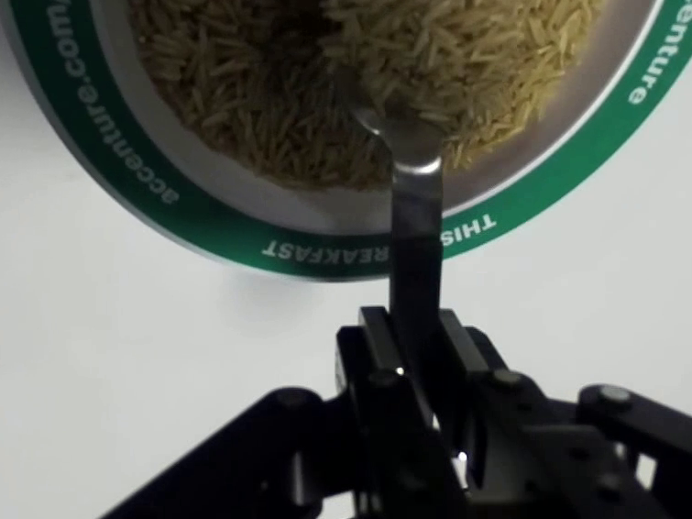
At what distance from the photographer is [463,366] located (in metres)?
0.135

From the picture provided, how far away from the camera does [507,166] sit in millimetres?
183

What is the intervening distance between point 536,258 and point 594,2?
4.86 inches

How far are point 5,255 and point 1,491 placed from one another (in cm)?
14.5

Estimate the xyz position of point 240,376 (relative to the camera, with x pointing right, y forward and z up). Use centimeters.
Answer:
(-4.7, 27.5, -5.2)

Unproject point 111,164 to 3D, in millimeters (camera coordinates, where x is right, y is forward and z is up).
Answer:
(-57, 148, 23)

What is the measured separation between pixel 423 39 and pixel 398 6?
0.010 m

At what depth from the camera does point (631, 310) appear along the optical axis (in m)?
0.304

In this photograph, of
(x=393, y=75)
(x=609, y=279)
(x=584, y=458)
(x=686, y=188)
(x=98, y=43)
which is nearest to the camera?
(x=584, y=458)

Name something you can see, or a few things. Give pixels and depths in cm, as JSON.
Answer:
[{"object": "bowl", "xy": [225, 235], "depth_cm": 16.8}, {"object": "silver spoon", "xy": [417, 183], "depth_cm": 15.2}]

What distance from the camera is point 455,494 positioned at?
0.088 metres

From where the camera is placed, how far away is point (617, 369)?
0.329m

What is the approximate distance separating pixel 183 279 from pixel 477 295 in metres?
0.125

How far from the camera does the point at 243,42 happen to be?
5.92 inches

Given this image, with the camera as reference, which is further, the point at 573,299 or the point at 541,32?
the point at 573,299

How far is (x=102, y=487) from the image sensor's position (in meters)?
0.302

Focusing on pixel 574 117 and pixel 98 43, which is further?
pixel 574 117

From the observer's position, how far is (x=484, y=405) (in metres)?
0.122
